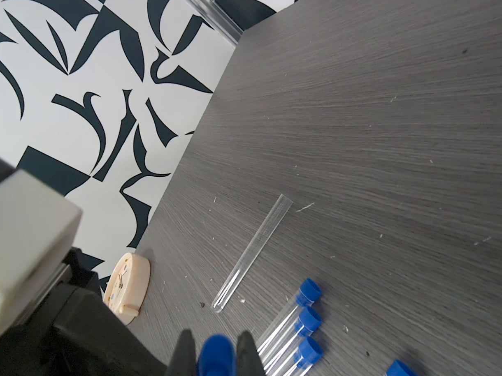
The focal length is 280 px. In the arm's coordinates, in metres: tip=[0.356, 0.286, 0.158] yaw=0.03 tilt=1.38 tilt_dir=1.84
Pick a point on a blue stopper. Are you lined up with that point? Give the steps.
Blue stopper: at (216, 370)
Spot straight below the gripper: (227, 344)
Error right in the picture ≈ 0.012 m (measured parallel to the ground, though from here the point appears left of the landing spot)
Error up in the picture ≈ -0.011 m
Picture right, in the arm's axes = (cos(yaw), sin(yaw)) = (cos(0.03), sin(0.03)) = (1.000, 0.030)
Picture up, in the arm's axes = (-sin(yaw), cos(yaw)) = (-0.030, 1.000)
Move = error right × picture right + error up × picture up = 0.012 × (1.000, 0.030) + (-0.011) × (-0.030, 1.000) = (0.012, -0.011) m
Target = tip + move = (0.356, 0.286) + (0.012, -0.011) = (0.368, 0.275) m
Distance to move = √(0.012² + (-0.011)²) = 0.016 m
Lined up (within 0.02 m)? 0.016 < 0.02, so yes
